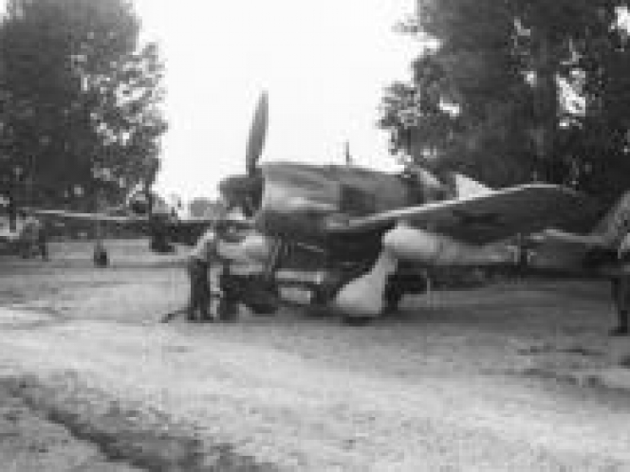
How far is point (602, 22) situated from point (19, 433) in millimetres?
19212

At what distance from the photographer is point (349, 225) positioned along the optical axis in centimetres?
1498

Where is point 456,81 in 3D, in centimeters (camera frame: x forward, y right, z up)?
(2413, 418, 457)

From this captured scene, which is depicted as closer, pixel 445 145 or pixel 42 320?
pixel 42 320

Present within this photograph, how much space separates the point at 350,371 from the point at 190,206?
12608 millimetres

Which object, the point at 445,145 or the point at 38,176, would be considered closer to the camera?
the point at 445,145

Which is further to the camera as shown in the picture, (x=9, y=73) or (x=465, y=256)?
(x=9, y=73)

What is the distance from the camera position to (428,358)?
34.0 ft

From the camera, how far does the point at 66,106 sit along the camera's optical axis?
49660 millimetres

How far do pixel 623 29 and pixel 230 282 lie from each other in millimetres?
13258

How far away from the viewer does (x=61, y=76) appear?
161ft

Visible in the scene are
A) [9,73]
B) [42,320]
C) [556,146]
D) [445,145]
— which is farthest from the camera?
[9,73]

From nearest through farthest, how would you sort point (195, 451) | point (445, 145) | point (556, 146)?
point (195, 451)
point (556, 146)
point (445, 145)

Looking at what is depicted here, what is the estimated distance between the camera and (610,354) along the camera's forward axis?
1083 cm

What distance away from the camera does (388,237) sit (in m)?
14.2

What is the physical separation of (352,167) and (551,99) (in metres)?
8.08

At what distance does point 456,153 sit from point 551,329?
1118 centimetres

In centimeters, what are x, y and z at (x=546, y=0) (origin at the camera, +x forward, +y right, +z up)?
(2160, 611, 621)

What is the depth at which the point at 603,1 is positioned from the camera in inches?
837

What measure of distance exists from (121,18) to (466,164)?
3393 centimetres

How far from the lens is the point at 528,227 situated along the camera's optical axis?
49.2 ft

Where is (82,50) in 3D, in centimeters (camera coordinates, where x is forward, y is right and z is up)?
(5035, -1429, 1138)

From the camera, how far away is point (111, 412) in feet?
22.9
